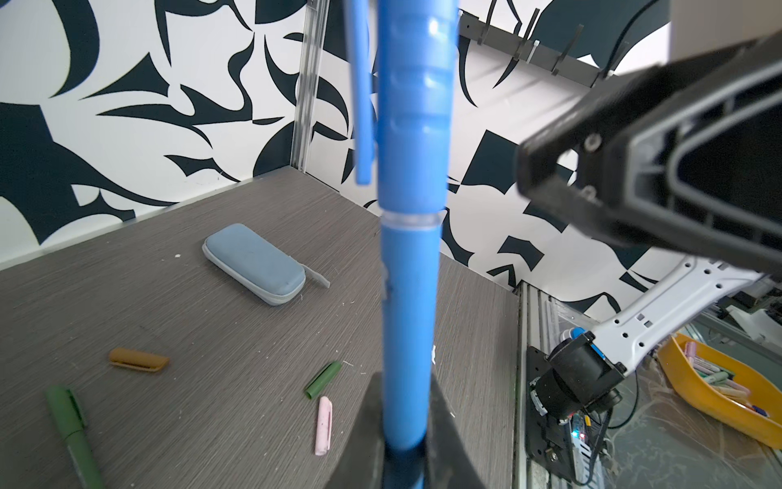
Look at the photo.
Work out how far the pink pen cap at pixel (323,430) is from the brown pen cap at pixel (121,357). 24.9 cm
